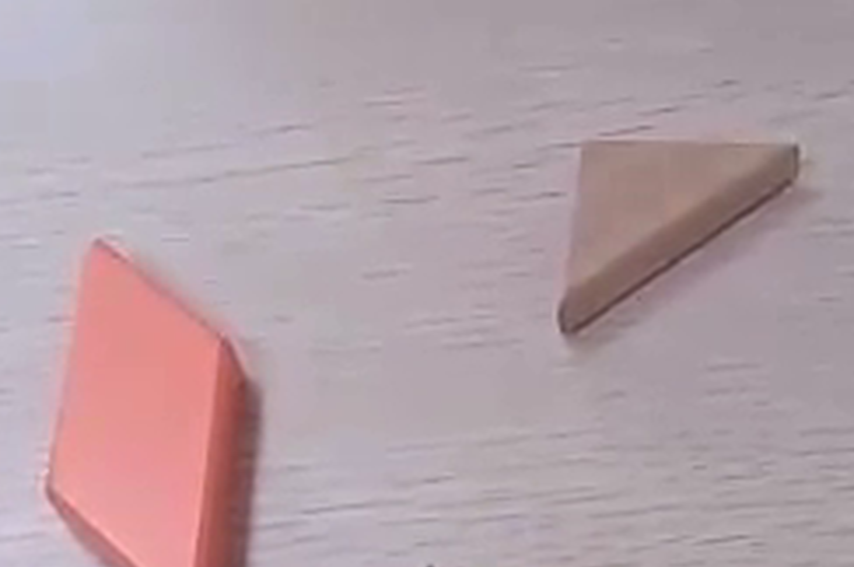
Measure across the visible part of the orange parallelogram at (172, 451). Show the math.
Real size ≈ 3.0 cm
Edge pixels: (52, 438), (257, 461)
Size in pixels = sqrt((257 - 52)^2 + (461 - 438)^2) = 206 px
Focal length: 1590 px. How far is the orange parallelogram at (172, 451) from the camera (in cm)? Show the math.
Depth = focal length * real size / size in pixels = 1590 * 3.0 / 206 = 23.2 cm
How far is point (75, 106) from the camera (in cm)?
28.2
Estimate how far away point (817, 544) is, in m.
0.22
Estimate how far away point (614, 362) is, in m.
0.24
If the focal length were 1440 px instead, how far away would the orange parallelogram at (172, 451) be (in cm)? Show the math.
Depth = focal length * real size / size in pixels = 1440 * 3.0 / 206 = 21.0 cm
